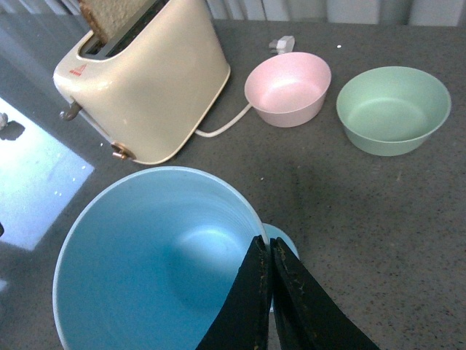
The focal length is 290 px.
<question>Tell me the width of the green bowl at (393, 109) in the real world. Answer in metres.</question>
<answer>Probably around 0.119 metres.</answer>
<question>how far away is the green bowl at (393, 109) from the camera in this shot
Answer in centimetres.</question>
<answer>That's 37.1 centimetres.</answer>
